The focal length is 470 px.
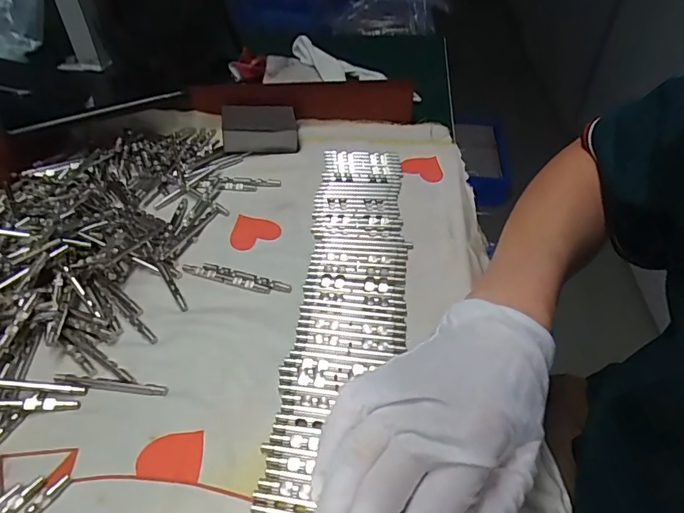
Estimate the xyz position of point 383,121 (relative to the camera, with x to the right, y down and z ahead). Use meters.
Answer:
(0.042, -0.135, 0.474)

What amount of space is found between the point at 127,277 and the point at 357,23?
108.5cm

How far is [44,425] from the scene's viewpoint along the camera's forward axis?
260mm

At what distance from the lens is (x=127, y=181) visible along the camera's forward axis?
411mm

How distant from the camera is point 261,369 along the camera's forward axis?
283 mm

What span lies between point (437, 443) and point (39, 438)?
213 millimetres

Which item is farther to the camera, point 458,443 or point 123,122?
point 123,122

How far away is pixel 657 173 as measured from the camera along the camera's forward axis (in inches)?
10.36

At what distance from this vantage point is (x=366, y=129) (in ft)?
1.539

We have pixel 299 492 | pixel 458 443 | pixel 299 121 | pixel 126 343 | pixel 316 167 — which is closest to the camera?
pixel 458 443

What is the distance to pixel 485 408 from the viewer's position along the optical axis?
7.96 inches

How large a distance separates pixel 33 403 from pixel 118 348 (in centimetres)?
5.2

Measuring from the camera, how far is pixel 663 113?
0.871ft

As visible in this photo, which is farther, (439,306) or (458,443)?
(439,306)

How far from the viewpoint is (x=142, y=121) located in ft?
1.504

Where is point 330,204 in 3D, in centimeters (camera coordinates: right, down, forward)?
(-1.0, -4.2, 38.5)

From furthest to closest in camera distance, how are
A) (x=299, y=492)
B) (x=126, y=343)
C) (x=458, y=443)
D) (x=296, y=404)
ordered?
(x=126, y=343) → (x=296, y=404) → (x=299, y=492) → (x=458, y=443)

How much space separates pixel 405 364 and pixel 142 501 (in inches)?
5.74

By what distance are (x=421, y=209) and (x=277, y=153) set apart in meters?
0.148

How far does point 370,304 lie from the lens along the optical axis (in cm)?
31.4

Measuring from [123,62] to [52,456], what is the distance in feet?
1.590

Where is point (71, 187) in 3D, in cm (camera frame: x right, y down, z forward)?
(-22.3, -5.7, 39.2)

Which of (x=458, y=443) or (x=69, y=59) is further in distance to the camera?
(x=69, y=59)
